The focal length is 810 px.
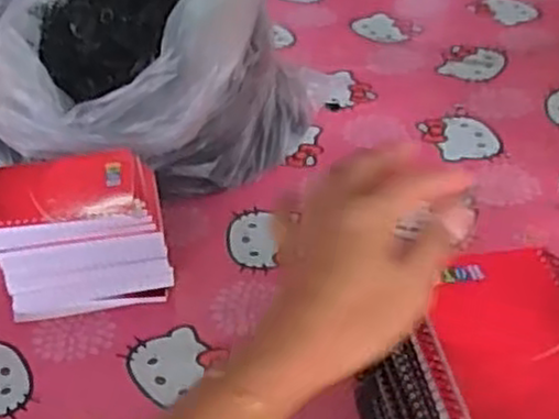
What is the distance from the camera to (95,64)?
736 millimetres

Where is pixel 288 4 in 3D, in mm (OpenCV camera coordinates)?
(11, -289, 1148)

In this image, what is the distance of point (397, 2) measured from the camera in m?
1.16

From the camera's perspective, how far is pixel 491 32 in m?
1.08

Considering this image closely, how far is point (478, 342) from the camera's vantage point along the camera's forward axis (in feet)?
1.44

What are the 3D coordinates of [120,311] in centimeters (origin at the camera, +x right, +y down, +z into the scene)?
(-13.5, 8.7, 67.3)

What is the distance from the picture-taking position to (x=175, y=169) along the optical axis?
2.498 ft

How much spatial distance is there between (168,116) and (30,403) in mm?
268

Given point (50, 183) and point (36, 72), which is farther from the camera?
point (36, 72)

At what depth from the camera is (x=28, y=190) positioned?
620 mm

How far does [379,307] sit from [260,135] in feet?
1.50

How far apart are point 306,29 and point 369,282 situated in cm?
73.9

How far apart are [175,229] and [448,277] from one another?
0.33 m

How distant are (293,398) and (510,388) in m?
0.12

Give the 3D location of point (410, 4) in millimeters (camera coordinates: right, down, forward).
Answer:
(179, -285, 1155)

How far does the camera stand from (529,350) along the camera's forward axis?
1.423ft

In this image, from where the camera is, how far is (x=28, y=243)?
1.978 ft

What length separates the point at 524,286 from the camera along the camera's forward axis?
18.30 inches

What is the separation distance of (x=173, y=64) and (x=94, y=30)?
0.355 feet

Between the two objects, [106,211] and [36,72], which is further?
[36,72]
